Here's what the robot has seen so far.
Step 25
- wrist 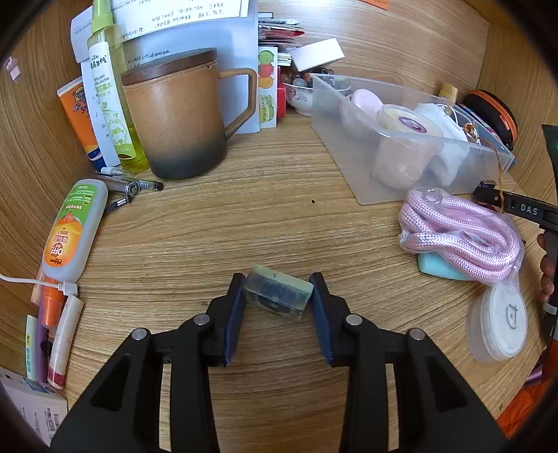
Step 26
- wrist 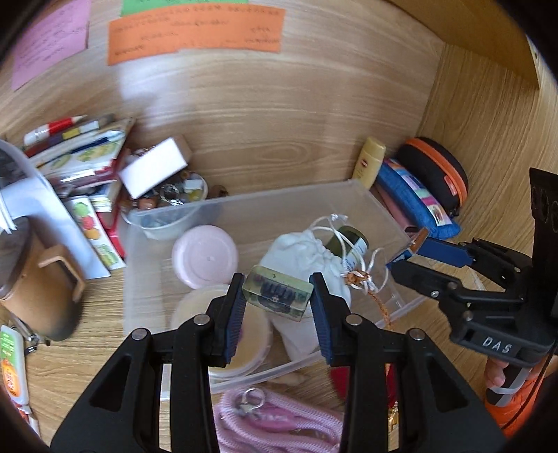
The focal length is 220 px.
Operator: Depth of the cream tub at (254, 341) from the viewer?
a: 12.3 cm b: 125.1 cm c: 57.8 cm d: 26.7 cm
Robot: a
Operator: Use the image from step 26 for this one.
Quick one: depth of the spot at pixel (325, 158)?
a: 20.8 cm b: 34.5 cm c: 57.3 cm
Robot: b
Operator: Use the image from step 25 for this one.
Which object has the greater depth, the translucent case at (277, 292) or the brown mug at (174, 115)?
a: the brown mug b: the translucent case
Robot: a
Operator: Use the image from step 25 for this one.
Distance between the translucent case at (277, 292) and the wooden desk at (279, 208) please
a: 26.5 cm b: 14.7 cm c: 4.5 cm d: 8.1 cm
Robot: d
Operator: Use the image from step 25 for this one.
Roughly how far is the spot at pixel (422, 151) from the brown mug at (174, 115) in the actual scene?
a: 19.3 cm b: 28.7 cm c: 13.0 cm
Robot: a
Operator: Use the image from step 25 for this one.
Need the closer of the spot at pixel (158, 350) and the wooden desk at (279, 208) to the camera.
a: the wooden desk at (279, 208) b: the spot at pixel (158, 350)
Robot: b
